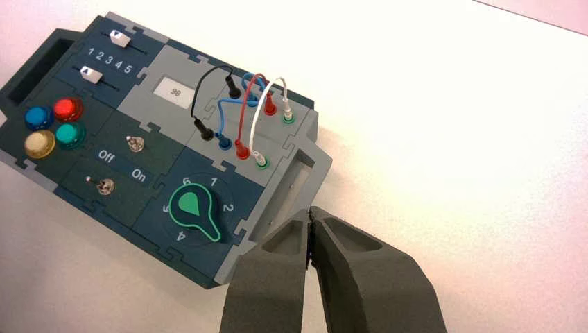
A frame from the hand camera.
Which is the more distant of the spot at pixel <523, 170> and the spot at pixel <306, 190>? Between the spot at pixel <523, 170> and the spot at pixel <306, 190>, the object deeper in the scene is the spot at pixel <523, 170>.
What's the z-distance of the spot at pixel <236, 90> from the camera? The image puts the spot at pixel <236, 90> at a depth of 328 mm.
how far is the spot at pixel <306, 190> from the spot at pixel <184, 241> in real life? The spot at pixel <306, 190> lies at a distance from the spot at pixel <184, 241> of about 130 mm.
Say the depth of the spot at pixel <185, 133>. The distance between the lens and the spot at pixel <185, 133> is 323 mm.
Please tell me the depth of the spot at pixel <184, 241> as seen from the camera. The spot at pixel <184, 241> has a depth from the camera of 287 mm.
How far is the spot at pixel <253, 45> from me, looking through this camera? The spot at pixel <253, 45> is at a depth of 459 mm.
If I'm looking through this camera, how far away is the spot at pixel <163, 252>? The z-distance from the camera to the spot at pixel <163, 252> is 286 mm.
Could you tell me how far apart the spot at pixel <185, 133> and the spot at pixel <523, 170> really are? Going straight from the spot at pixel <185, 133> to the spot at pixel <523, 170> covers 419 mm.
